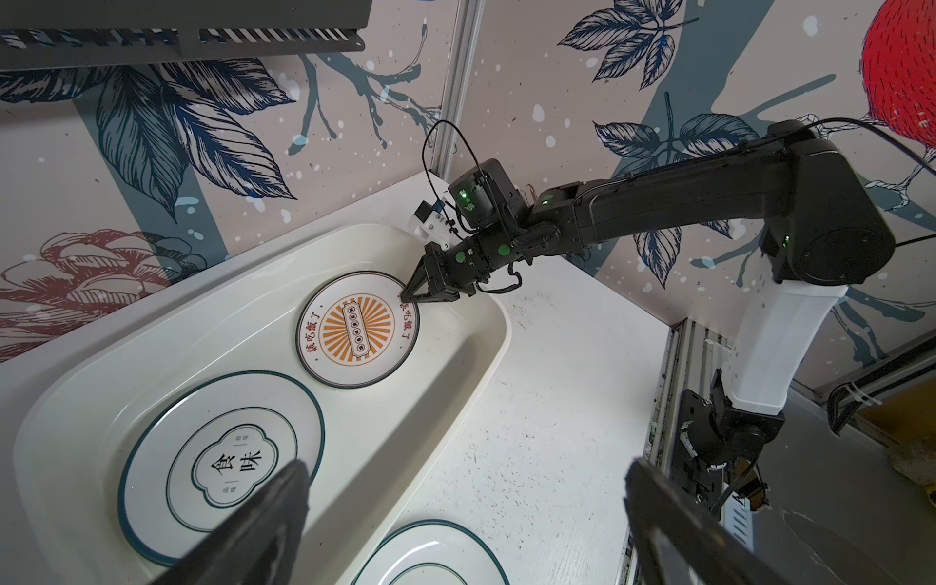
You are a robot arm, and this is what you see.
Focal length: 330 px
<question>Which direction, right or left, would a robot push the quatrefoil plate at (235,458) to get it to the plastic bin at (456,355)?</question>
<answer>right</answer>
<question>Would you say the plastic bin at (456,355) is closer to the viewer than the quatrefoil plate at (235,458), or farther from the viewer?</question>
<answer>farther</answer>
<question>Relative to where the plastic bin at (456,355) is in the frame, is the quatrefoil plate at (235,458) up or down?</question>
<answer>down</answer>
